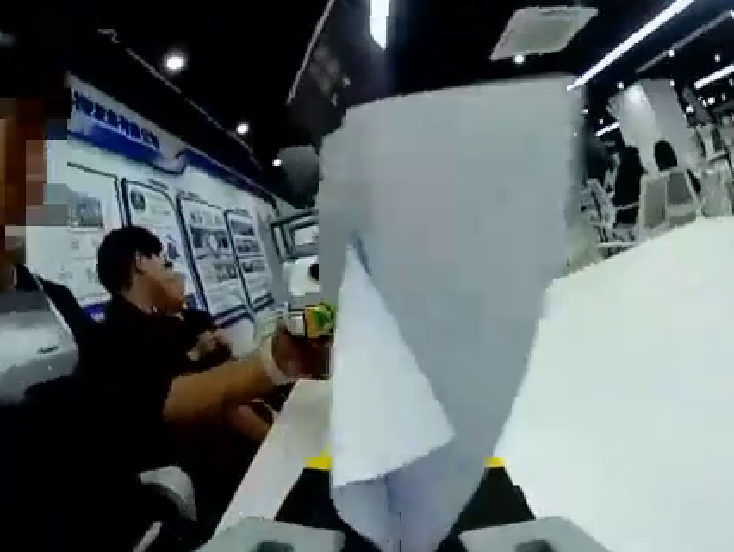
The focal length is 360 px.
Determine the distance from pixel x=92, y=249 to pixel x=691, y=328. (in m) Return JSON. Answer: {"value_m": 2.208}
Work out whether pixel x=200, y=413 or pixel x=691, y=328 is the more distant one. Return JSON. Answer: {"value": "pixel x=200, y=413"}
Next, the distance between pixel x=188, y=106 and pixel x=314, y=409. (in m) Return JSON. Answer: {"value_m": 3.735}
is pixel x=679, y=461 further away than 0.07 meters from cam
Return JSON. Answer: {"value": true}
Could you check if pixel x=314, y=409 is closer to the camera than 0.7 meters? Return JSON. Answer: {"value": true}
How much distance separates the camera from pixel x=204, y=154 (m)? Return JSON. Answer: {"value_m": 3.472}
